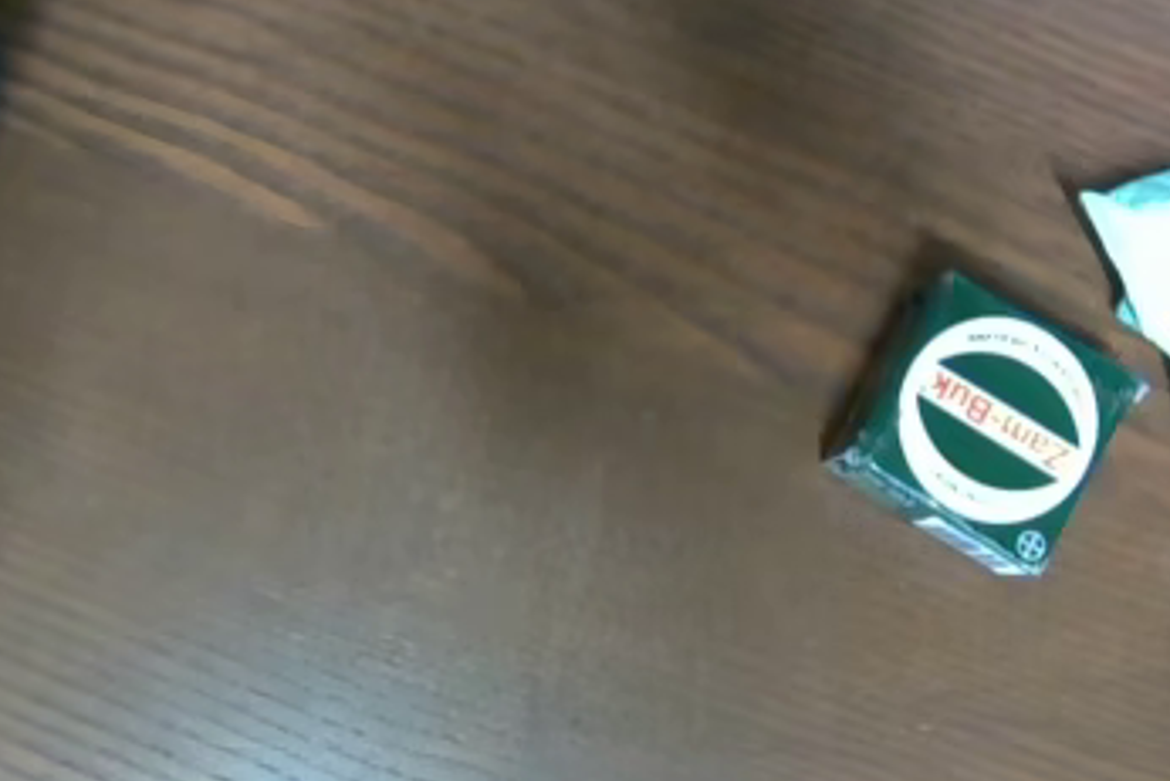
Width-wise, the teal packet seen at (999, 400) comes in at 6 cm.
